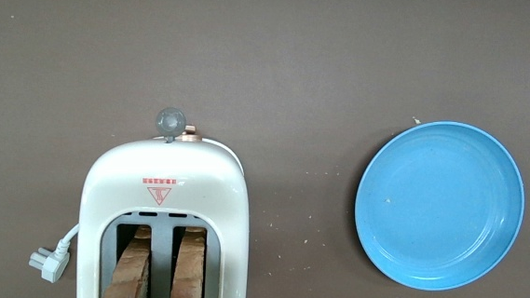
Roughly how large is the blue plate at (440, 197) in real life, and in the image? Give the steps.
True span ≈ 19.6 cm
Edges: (378, 267), (500, 144)
Span in the image = √((500 − 378)² + (267 − 144)²) = 173 px
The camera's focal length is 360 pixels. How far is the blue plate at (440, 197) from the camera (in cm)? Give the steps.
Distance from the camera = focal length × true span ÷ span in the image = 360 × 19.6 ÷ 173 = 40.8 cm
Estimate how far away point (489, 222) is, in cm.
43.1
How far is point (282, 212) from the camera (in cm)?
43.3
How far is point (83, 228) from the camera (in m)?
0.26
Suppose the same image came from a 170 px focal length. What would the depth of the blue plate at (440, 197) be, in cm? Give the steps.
Distance from the camera = focal length × true span ÷ span in the image = 170 × 19.6 ÷ 173 = 19.3 cm
